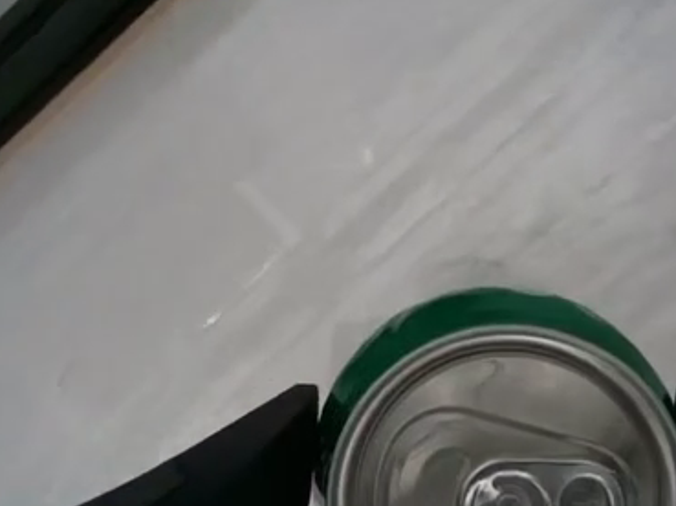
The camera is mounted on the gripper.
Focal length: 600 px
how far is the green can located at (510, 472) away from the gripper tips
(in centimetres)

2.1

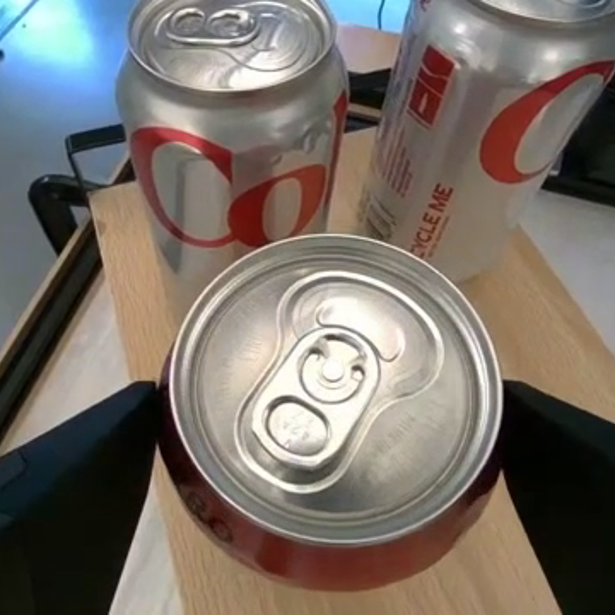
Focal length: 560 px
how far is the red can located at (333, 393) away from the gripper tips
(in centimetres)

1.7

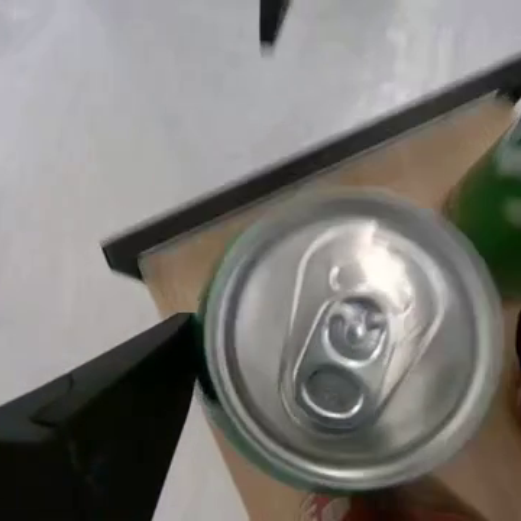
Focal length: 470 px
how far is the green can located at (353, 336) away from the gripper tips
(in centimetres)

2.7

